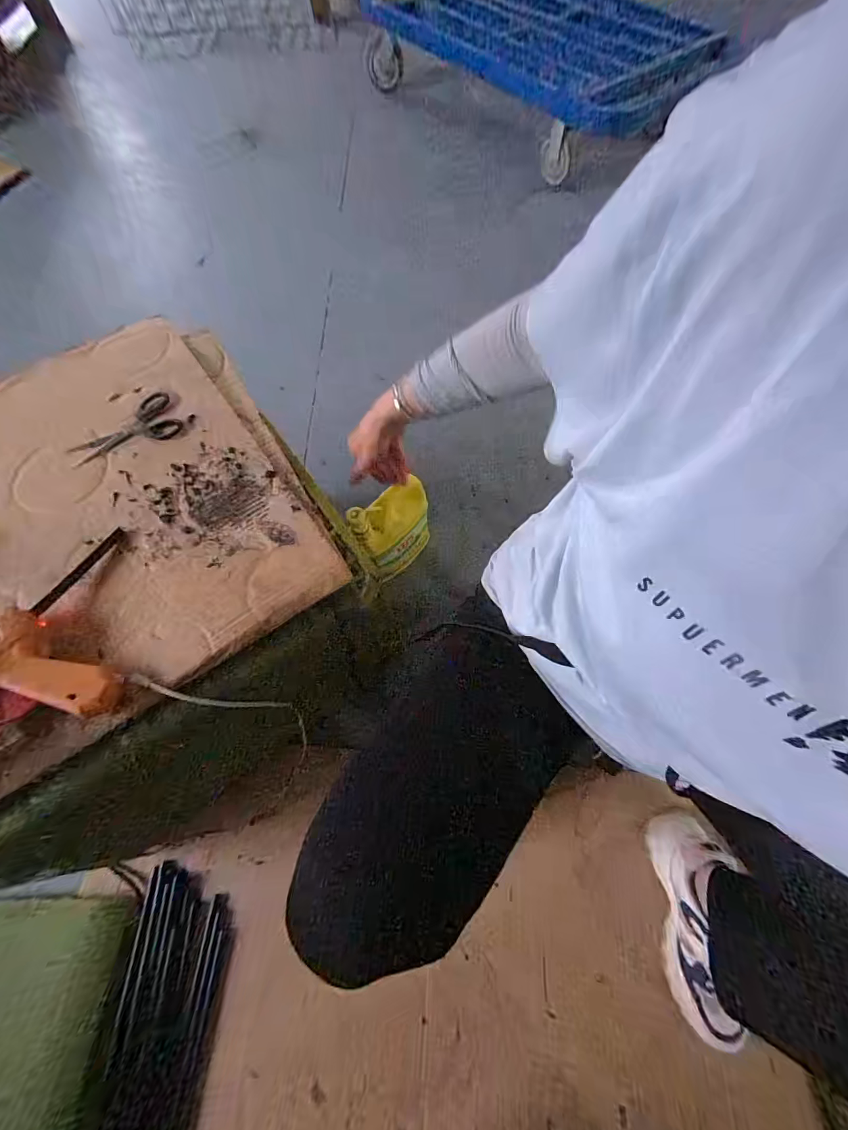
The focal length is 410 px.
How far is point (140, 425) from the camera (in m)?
0.553
